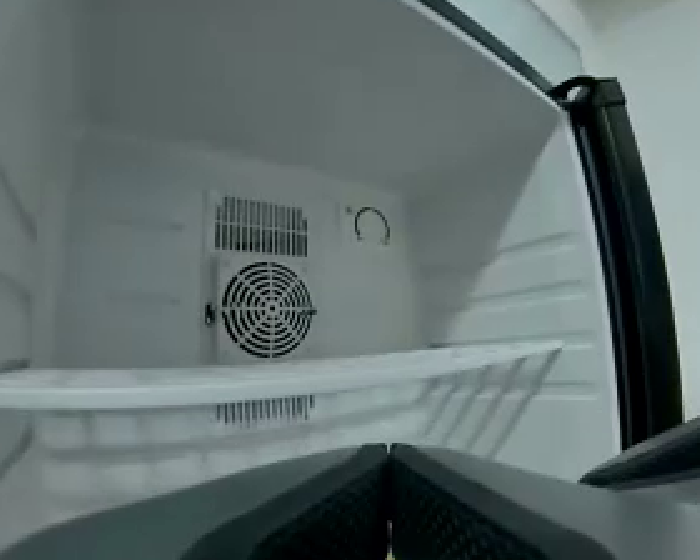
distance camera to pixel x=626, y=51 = 1.39m
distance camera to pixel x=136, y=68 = 0.20m
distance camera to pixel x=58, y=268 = 0.23m
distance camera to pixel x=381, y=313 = 0.39m
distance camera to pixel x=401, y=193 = 0.41m
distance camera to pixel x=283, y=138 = 0.30m
